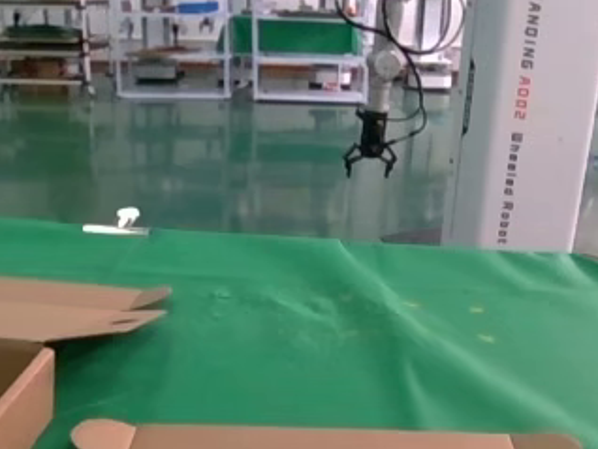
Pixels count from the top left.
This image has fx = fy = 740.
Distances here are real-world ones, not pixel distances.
A straight line from the spot at pixel <179, 89> to the spot at pixel <345, 104> would be 1.17 m long.
The real-world distance between the spot at pixel <164, 81> and the spot at pixel <4, 117> is approximately 1.20 m.
From the lens, the spot at pixel <459, 224> is about 1.68 m away.
From where the picture was taken, the spot at pixel <484, 322> is about 0.62 m away.
The camera sees the spot at pixel <164, 81> at a depth of 5.48 m.
As the crow flies, the spot at pixel <484, 322> to the spot at pixel <459, 224> is 1.09 m.
